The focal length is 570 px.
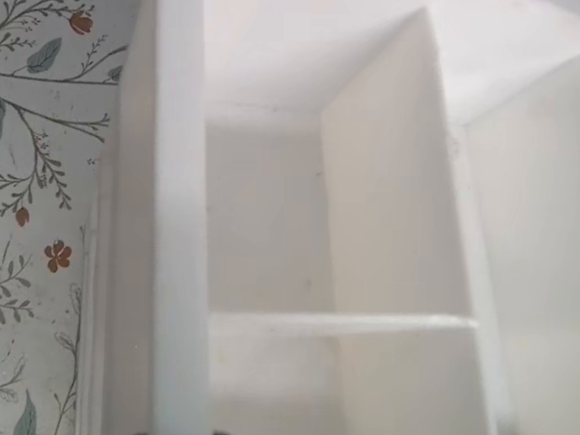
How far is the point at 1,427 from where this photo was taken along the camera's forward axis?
0.298m

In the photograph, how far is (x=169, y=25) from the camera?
0.336 feet

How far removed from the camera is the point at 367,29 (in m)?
0.155

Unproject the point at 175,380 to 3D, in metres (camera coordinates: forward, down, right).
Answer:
(0.086, 0.022, -0.018)

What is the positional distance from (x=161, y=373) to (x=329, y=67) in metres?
0.109

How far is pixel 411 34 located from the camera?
15.5 cm

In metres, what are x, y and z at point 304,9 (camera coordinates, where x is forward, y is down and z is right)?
(0.143, -0.050, 0.003)

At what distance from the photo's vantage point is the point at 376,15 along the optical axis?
150 mm

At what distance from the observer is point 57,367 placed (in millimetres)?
315

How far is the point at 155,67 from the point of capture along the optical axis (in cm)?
10.0

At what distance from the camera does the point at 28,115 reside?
332 mm

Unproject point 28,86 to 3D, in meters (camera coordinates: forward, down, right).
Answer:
(0.336, -0.079, -0.170)

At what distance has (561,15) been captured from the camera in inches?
6.46
